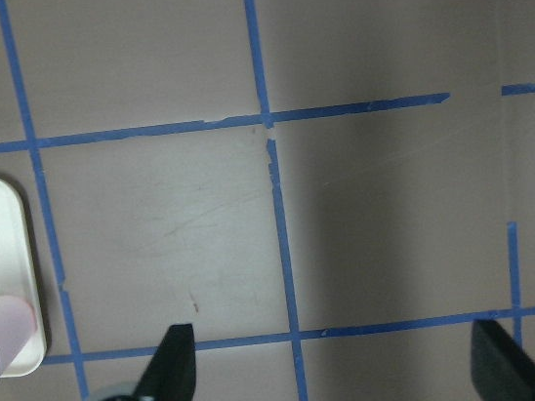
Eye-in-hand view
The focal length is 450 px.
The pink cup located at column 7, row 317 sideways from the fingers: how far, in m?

left: 0.298

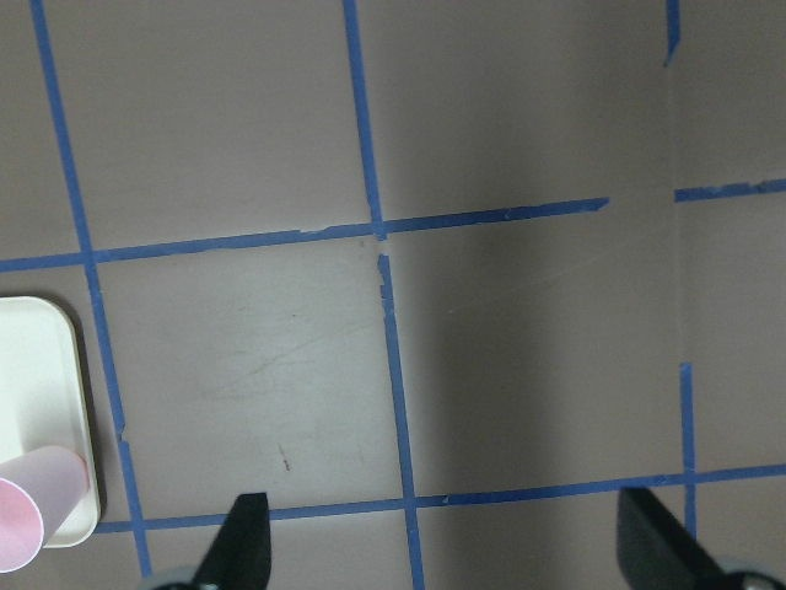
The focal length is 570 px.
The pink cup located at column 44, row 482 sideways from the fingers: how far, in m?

left: 0.300

